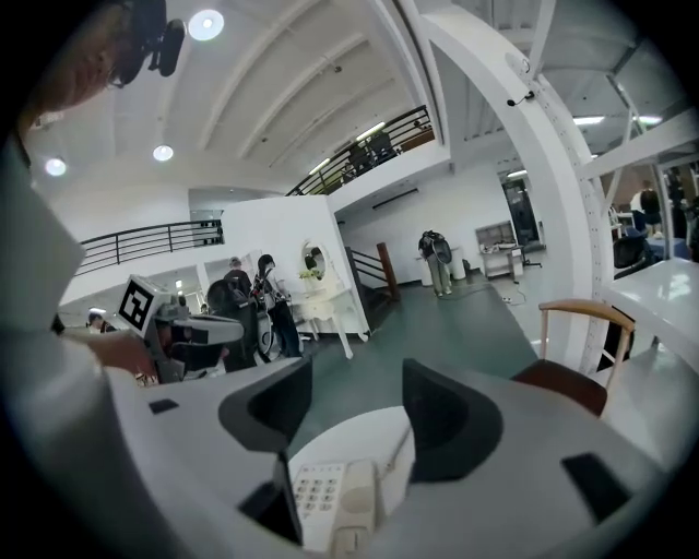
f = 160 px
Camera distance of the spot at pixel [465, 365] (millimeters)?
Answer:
Approximately 1123 mm.
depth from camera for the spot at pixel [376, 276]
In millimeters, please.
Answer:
Approximately 3726 mm.
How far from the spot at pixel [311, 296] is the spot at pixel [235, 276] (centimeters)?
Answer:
Approximately 130.3 cm.
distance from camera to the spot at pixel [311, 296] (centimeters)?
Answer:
Approximately 227.8 cm.
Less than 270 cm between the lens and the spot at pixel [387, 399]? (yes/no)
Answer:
Yes.
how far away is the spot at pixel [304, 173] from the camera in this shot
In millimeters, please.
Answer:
Approximately 6686 mm.
